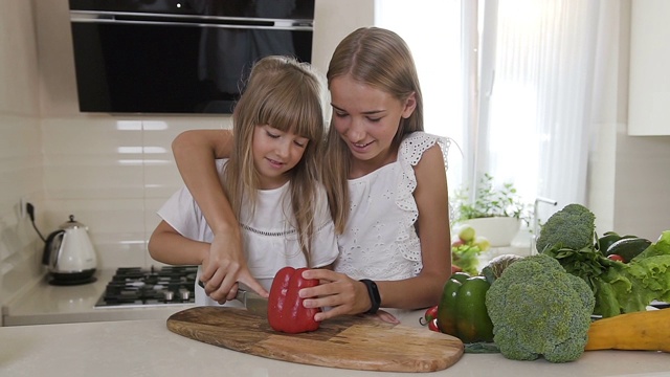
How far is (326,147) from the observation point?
1348 millimetres

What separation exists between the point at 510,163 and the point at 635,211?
59 cm

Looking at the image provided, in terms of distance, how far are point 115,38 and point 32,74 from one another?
347 millimetres

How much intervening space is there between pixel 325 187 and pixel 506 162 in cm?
186

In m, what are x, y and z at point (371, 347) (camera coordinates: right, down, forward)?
(0.05, 0.21, 0.86)

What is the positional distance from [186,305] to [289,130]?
0.98m

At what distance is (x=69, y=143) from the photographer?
241 cm

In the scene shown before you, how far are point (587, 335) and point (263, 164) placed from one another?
26.3 inches

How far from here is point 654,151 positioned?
2914 millimetres

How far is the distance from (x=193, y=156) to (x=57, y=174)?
1370mm

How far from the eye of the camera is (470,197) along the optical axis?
2.95 m

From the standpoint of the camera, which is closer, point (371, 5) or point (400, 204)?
point (400, 204)

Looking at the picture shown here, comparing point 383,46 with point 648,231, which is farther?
point 648,231

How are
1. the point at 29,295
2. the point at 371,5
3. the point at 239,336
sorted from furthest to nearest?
the point at 371,5, the point at 29,295, the point at 239,336

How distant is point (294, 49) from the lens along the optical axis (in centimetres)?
234

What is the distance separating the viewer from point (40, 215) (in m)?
2.35

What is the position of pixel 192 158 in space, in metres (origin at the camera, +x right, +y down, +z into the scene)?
(-0.28, -0.06, 1.27)

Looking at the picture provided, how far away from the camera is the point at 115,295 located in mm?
2049

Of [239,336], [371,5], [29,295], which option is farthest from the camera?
[371,5]

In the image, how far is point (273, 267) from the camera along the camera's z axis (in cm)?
134

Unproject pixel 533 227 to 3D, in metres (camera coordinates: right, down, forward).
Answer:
(0.91, 0.18, 2.97)

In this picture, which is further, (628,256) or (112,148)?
(112,148)

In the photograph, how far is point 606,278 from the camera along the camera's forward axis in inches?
37.4
